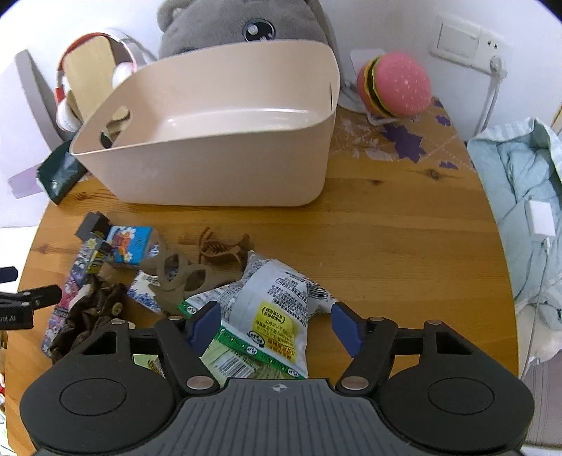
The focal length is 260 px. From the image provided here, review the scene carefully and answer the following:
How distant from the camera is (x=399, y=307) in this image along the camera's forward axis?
0.21 meters

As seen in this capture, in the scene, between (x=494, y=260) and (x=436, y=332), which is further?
(x=494, y=260)

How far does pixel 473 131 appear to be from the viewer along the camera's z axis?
0.41m

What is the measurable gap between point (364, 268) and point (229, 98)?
0.32 metres

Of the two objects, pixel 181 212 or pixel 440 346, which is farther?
pixel 181 212

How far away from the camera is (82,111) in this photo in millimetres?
380

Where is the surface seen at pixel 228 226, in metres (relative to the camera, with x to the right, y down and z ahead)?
(-0.052, -0.004, 0.275)

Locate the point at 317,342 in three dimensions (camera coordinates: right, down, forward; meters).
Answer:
(0.036, 0.098, 0.207)

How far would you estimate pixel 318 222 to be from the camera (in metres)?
0.27

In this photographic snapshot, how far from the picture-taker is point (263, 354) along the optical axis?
160 mm

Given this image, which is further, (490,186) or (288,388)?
(490,186)

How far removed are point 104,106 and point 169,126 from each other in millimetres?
122

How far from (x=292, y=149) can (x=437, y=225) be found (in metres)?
0.18

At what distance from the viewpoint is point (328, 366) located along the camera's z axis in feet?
0.64

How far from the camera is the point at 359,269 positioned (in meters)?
0.23

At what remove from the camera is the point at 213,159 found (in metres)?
0.22

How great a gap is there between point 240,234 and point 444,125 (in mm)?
364

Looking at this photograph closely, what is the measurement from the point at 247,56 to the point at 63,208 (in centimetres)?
39.7

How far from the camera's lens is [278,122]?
353 millimetres

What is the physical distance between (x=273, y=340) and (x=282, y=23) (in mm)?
388

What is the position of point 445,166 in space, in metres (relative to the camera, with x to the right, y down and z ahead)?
(0.228, -0.086, 0.286)

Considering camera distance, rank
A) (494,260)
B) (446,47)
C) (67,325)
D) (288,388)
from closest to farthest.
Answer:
(288,388)
(67,325)
(494,260)
(446,47)

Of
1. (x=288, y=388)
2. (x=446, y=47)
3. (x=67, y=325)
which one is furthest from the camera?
(x=446, y=47)
